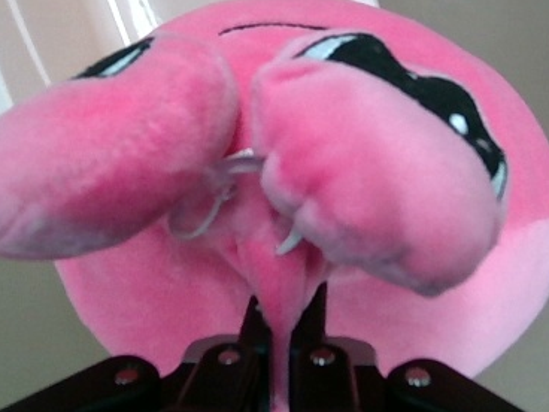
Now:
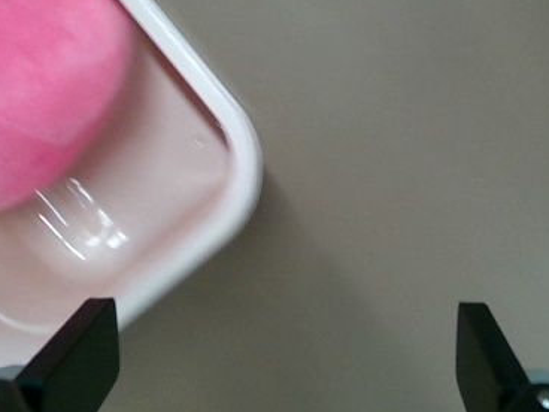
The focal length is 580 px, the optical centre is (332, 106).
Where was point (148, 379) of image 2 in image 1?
hidden
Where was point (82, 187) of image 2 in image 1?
hidden
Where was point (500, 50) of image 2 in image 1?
out of view
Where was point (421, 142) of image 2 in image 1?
hidden
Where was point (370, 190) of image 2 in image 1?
hidden
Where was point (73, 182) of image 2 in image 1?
hidden
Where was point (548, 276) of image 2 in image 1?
out of view
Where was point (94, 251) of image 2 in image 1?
hidden
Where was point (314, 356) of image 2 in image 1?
hidden
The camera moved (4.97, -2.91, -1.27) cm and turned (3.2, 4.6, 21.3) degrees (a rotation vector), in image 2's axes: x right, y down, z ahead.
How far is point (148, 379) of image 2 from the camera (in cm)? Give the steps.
Match in image 1: hidden, so can't triangulate
Depth ≈ 48.5 cm
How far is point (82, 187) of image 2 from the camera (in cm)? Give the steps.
Match in image 1: hidden, so can't triangulate
Depth ≈ 46.3 cm
